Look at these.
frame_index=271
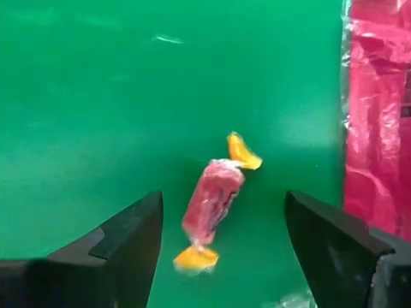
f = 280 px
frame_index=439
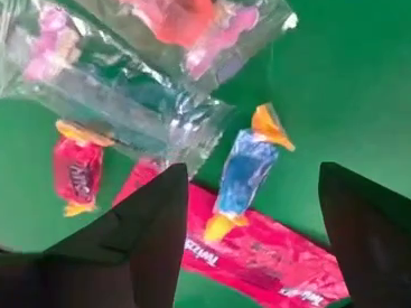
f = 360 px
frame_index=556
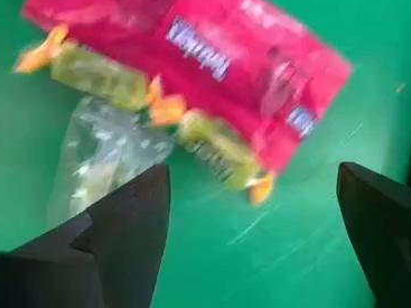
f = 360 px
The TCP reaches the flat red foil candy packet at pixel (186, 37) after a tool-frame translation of 25 millimetres to the left, 37 millimetres up and 34 millimetres forward.
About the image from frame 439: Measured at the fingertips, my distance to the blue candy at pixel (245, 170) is 21 millimetres.
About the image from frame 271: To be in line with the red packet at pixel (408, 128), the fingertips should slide 66 millimetres to the right.
